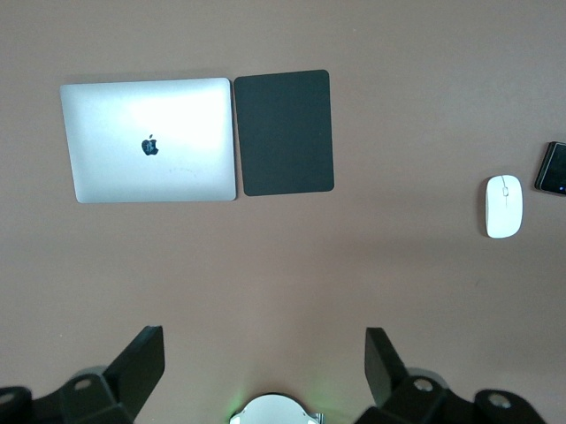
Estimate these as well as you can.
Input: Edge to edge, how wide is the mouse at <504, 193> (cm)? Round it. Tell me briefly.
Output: A grasp on the mouse at <504, 193> requires a jaw opening of about 6 centimetres.
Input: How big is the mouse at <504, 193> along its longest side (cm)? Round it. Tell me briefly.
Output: From one end to the other, the mouse at <504, 193> is roughly 11 centimetres.
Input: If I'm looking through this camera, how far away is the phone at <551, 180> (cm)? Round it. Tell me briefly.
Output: The phone at <551, 180> has a depth from the camera of 59 centimetres.
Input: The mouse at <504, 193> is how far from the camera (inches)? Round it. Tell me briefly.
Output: The mouse at <504, 193> sits 23 inches from the camera.
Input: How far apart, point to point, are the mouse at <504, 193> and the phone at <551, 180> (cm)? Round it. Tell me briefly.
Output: Between the mouse at <504, 193> and the phone at <551, 180>, the distance is 9 centimetres.
